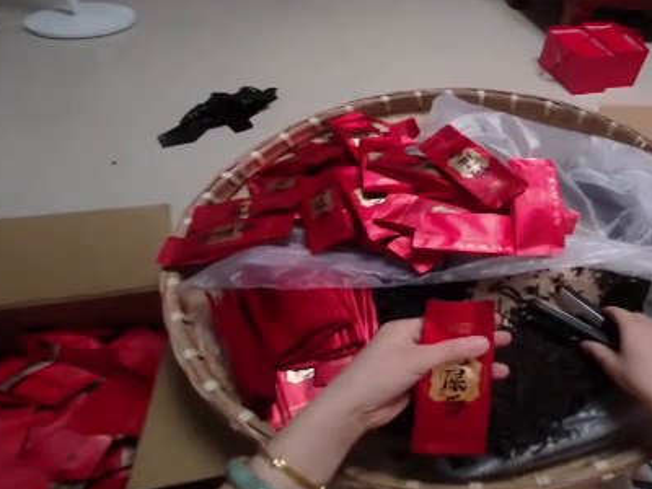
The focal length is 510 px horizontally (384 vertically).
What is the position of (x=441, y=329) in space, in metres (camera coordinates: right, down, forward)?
(0.092, 0.087, 0.416)

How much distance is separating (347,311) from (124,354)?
0.451m

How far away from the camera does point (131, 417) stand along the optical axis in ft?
2.806

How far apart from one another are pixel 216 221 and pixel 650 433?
0.540 m

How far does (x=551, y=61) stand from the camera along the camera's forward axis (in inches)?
59.33

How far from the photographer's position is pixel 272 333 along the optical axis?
0.566 meters

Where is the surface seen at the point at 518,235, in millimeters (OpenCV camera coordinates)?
(198, -7, 513)

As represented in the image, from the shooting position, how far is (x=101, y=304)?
0.954 meters

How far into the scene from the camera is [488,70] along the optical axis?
5.224 feet

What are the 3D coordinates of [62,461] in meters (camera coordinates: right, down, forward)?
(-0.275, 0.313, 0.805)

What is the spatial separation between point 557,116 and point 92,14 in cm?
204.3

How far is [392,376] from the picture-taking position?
392 millimetres

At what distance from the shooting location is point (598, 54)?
1.369 metres

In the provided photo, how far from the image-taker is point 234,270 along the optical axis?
0.611m

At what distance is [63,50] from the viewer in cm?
218.5
